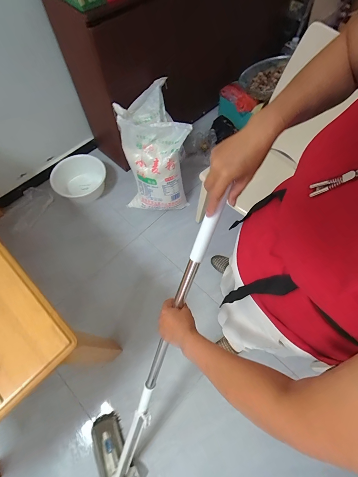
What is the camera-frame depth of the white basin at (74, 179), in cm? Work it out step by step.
Edges: (49, 178), (105, 178)
Actual size parallel to the image plane ≈ 37.9 cm
Size in the image = 105 - 49 = 56 px
Focal length ≈ 240 px
Depth = focal length · actual size / size in the image = 240 · 37.9 / 56 = 162.4 cm
